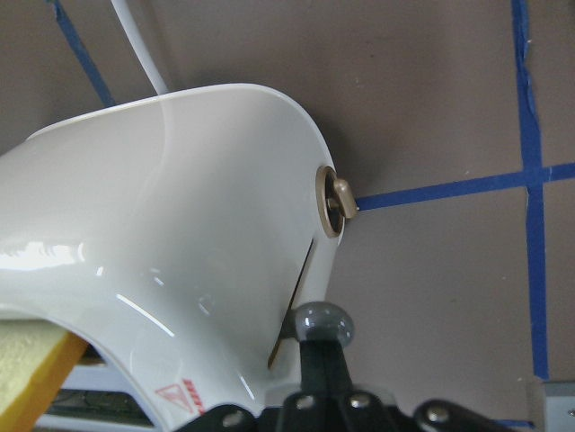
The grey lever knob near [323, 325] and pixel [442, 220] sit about 142 millimeters from each other.
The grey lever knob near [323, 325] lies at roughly 157 millimeters from the camera.
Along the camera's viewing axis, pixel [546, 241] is 257 millimeters out.
